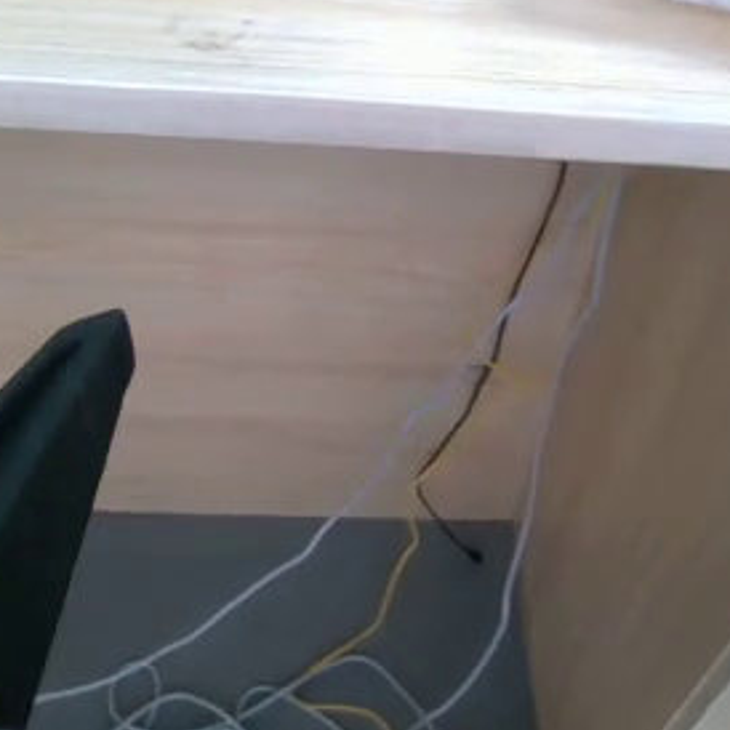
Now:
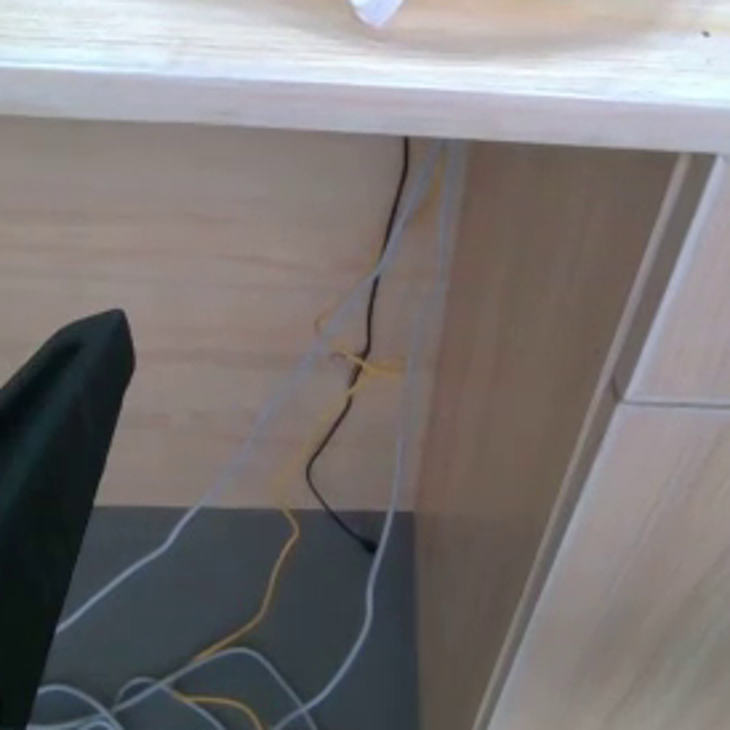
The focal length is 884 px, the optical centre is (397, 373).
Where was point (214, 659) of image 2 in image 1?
[332, 667]
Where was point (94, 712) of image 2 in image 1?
[220, 720]
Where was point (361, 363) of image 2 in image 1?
[488, 374]
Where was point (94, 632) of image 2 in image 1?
[225, 640]
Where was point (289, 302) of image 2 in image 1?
[427, 315]
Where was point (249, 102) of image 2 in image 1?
[711, 143]
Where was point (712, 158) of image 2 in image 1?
out of view
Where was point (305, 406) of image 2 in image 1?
[425, 417]
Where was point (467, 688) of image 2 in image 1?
[646, 697]
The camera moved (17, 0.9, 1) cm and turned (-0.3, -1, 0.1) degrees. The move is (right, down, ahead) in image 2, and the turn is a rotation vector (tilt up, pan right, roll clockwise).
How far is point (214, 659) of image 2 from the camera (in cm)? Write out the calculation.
Same point in image 1: (332, 667)
Lens distortion: small
Without the rotation = (332, 667) rotated by (0.3, 1, -0.1) degrees = (348, 662)
Shift in x = 348 - 214 = 134 px
Pixels from centre = 348 - 397 = -49 px
Depth = (focal length * move right - pixels from centre * move ahead) / shift = (884 * 17 - (-49) * 1) / 134 = (15028 - (-49)) / 134 = 15077 / 134 = 112.5 cm
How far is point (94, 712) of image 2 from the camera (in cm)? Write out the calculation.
Same point in image 1: (220, 720)
Lens distortion: small
Without the rotation = (220, 720) rotated by (0.3, 1, -0.1) degrees = (237, 714)
Shift in x = 237 - 94 = 143 px
Pixels from centre = 237 - 397 = -160 px
Depth = (focal length * move right - pixels from centre * move ahead) / shift = (884 * 17 - (-160) * 1) / 143 = (15028 - (-160)) / 143 = 15188 / 143 = 106.2 cm
